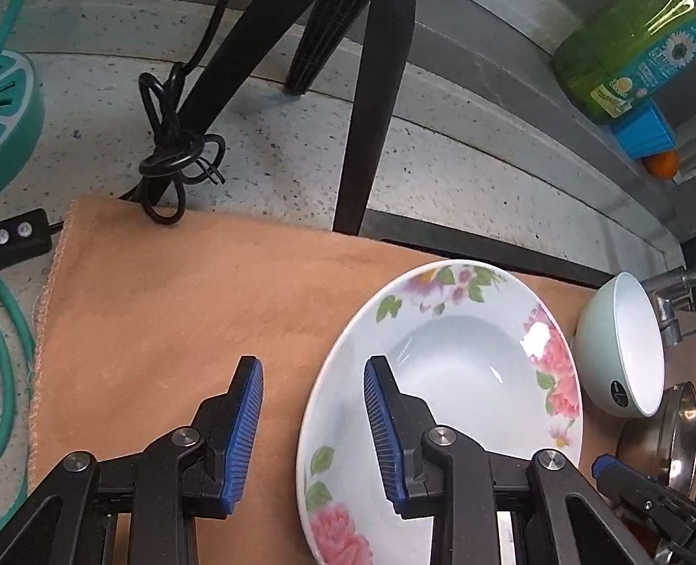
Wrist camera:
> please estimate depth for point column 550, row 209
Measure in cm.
35.5
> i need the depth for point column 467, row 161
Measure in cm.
30.7
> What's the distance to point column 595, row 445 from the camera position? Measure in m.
0.237
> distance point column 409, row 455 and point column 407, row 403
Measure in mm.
21
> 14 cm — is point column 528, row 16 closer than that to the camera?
nope
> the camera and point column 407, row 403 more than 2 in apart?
yep
